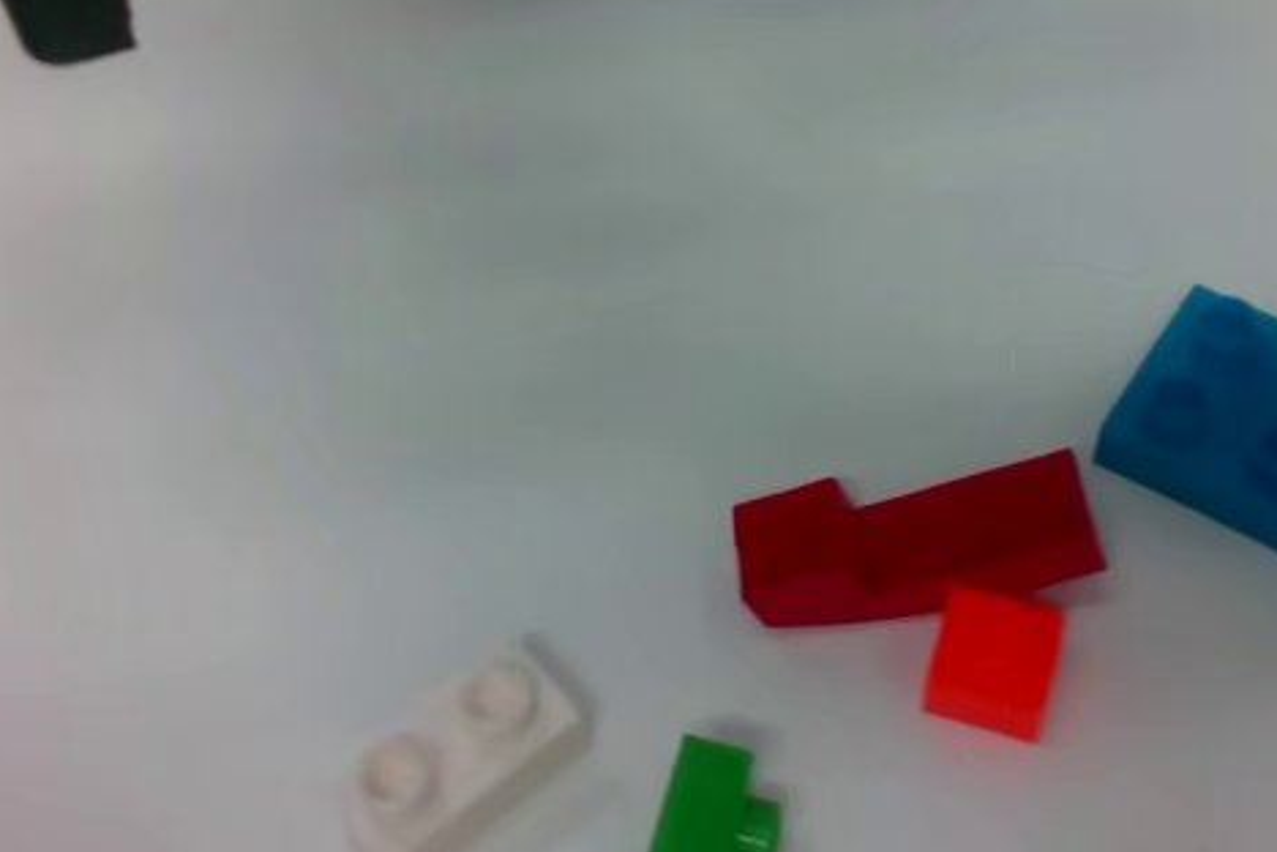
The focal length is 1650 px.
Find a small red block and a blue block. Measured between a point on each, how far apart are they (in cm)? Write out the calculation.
Small red block: pixel (1000, 659), depth ≈ 21.6 cm
Blue block: pixel (1242, 416), depth ≈ 23.4 cm
Difference in the image plane ≈ 4.9 cm
Depth difference = 23.4 - 21.6 = 1.8 cm
Straight-line distance = sqrt(difference in the image plane^2 + depth difference^2) = sqrt(4.9^2 + 1.8^2) = 5.2 cm
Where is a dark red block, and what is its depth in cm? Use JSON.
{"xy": [909, 539], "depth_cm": 22.6}
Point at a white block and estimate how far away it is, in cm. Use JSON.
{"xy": [465, 757], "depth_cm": 21.6}
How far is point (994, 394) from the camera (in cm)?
25.2
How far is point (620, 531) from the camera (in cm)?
24.2
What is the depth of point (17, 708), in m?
0.231
